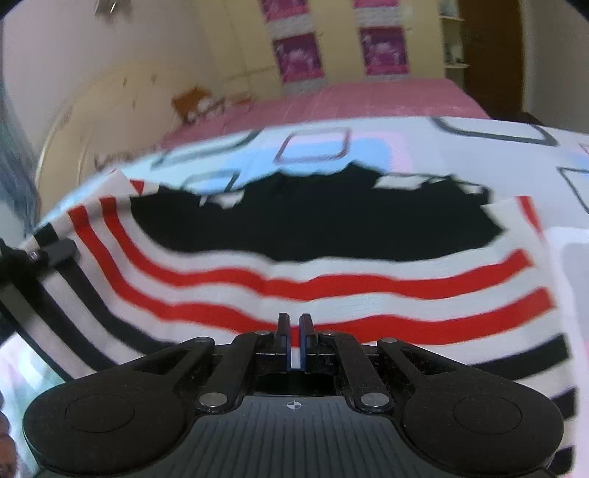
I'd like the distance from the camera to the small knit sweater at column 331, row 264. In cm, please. Approx. 19.5 centimetres.
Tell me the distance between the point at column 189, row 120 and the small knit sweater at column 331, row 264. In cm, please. Approx. 184.0 centimetres.
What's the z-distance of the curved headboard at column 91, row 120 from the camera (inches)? Approx. 37.5 inches.
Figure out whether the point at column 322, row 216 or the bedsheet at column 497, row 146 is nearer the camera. The point at column 322, row 216.
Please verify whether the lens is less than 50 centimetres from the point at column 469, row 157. Yes.
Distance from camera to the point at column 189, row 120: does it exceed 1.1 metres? Yes.
